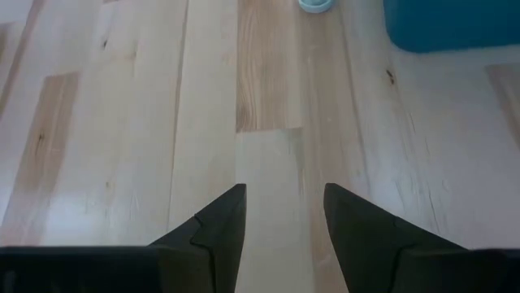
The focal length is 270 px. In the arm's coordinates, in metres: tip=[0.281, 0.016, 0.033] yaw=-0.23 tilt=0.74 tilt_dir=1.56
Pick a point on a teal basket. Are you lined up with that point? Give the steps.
Teal basket: at (432, 25)
Where the gripper would land, going straight down: (296, 209)
Offset right in the picture ≈ 0.082 m
Offset up in the picture ≈ 0.094 m
Picture right, in the arm's axes = (cos(yaw), sin(yaw)) = (cos(-0.23), sin(-0.23)) = (0.974, -0.228)
Picture up, in the arm's axes = (-sin(yaw), cos(yaw)) = (0.228, 0.974)
Move = offset right * picture right + offset up * picture up = 0.082 * (0.974, -0.228) + 0.094 * (0.228, 0.974) = (0.101, 0.073) m
New position = tip + move = (0.281, 0.016) + (0.101, 0.073) = (0.382, 0.089) m
Distance to move = sqrt(0.101^2 + 0.073^2) = 0.125 m
Lined up (within 0.02 m)? 0.125 >= 0.02, so no
